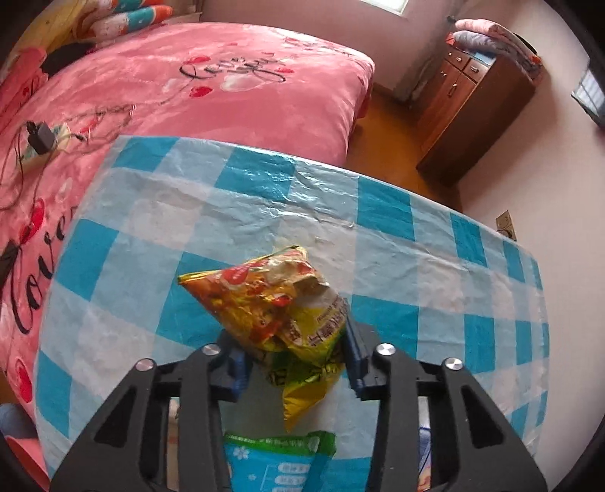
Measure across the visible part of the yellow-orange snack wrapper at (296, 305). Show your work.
Physical span ≈ 4.3 cm
Opposite edges: (242, 346), (327, 283)
Apparent span = √((327 − 242)² + (346 − 283)²) = 106 px
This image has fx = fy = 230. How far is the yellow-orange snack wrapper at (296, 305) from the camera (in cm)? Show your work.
Distance from the camera = focal length × physical span / apparent span = 230 × 4.3 / 106 = 9.3 cm
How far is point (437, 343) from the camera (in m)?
0.144
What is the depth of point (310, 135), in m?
0.362
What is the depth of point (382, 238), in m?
0.176
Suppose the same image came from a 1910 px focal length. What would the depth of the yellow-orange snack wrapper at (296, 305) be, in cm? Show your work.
Distance from the camera = focal length × physical span / apparent span = 1910 × 4.3 / 106 = 77.5 cm
